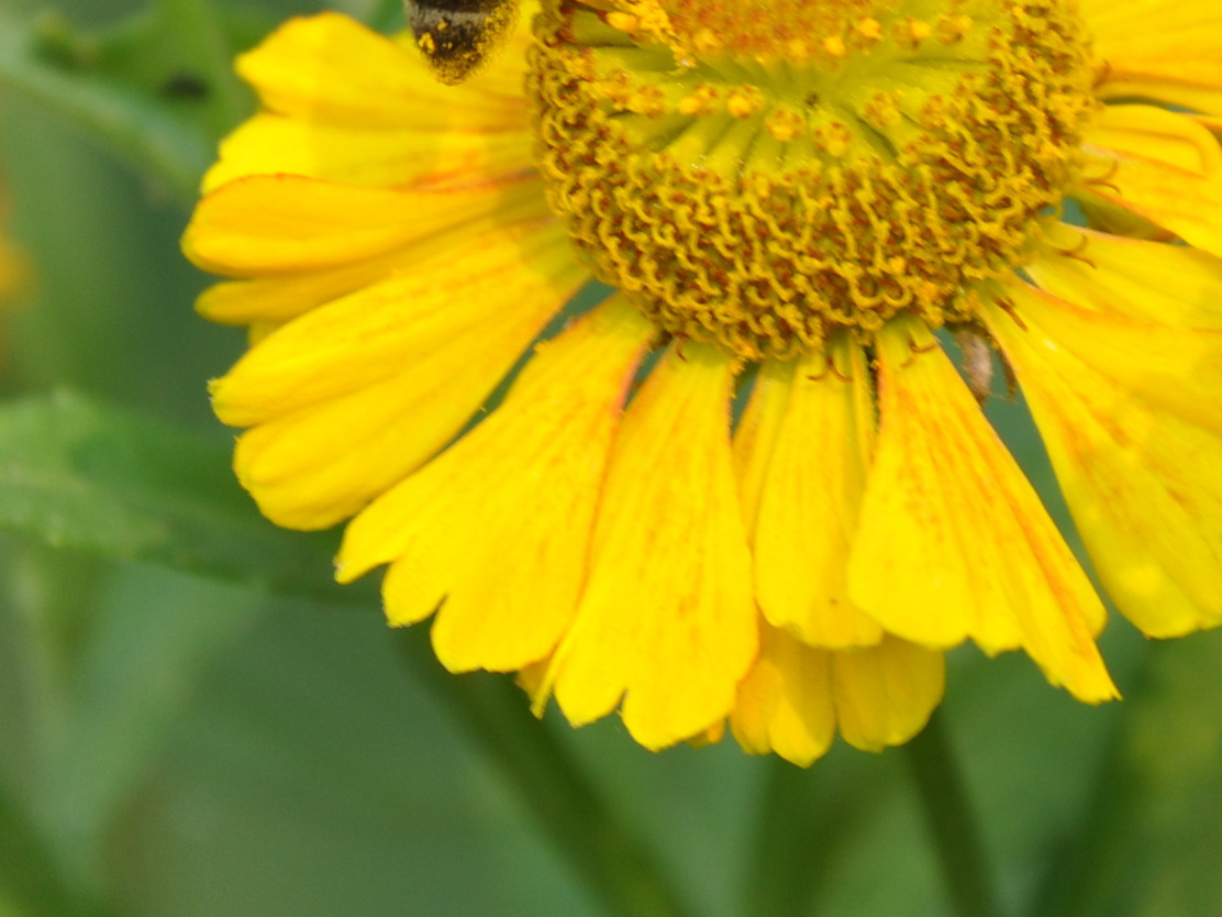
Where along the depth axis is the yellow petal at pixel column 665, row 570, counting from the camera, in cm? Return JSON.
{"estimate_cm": 10.0}
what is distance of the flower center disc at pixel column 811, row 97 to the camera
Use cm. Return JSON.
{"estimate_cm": 10.8}
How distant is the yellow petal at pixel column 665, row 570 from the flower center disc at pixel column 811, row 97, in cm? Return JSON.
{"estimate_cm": 1.6}
